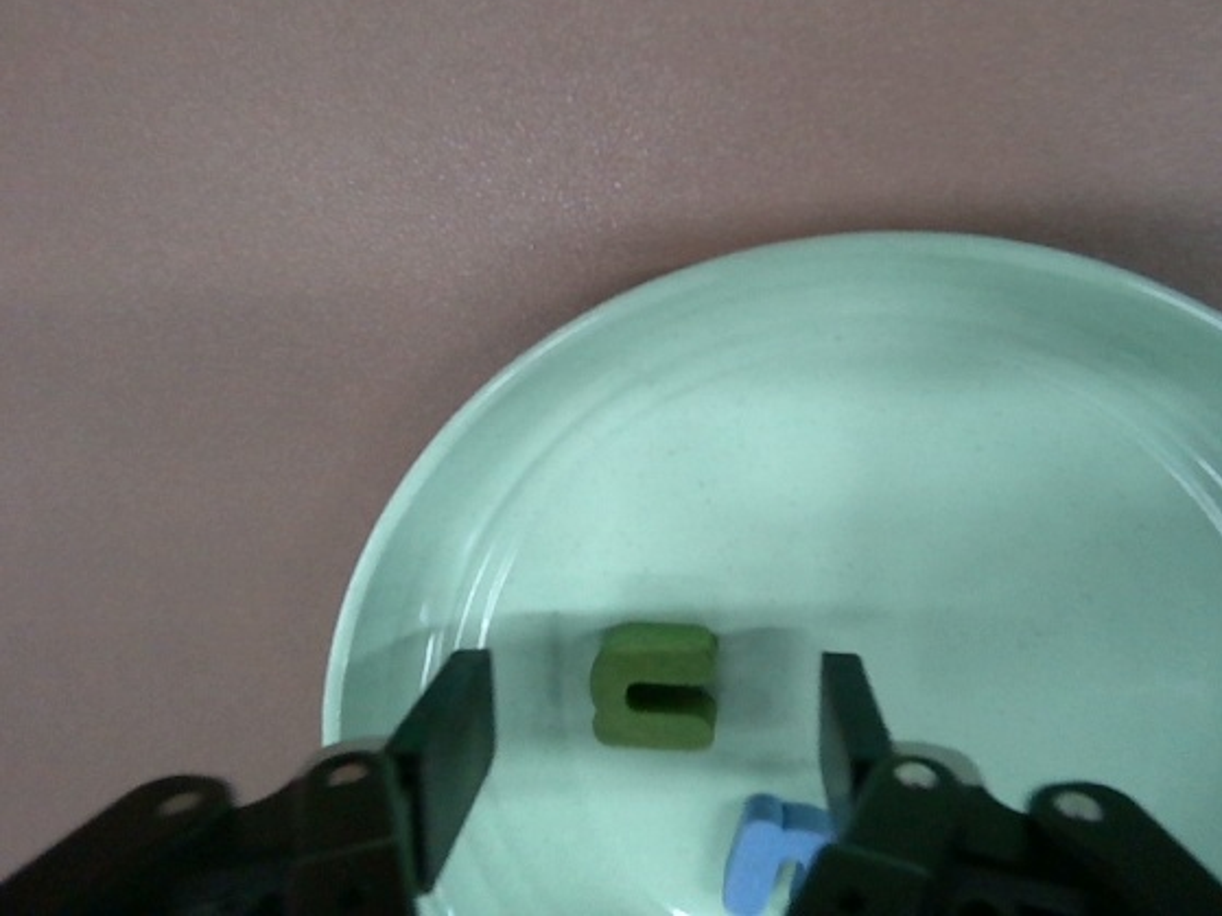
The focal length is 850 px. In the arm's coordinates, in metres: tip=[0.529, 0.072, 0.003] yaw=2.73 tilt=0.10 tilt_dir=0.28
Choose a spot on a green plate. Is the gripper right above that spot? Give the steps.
Green plate: pixel (1137, 416)
Going straight down, the gripper lands at: (653, 721)
Offset right in the picture ≈ 0.088 m
Offset up in the picture ≈ 0.059 m
Picture right, in the arm's axes = (cos(yaw), sin(yaw)) = (cos(2.73), sin(2.73)) = (-0.916, 0.400)
Picture up, in the arm's axes = (-sin(yaw), cos(yaw)) = (-0.400, -0.916)
Move = offset right × picture right + offset up × picture up = 0.088 × (-0.916, 0.400) + 0.059 × (-0.400, -0.916) = (-0.104, -0.019) m
Target = tip + move = (0.529, 0.072) + (-0.104, -0.019) = (0.425, 0.053) m
Distance to move = √((-0.104)² + (-0.019)²) = 0.106 m
Lined up (within 0.02 m)? 0.106 ≥ 0.02, so no
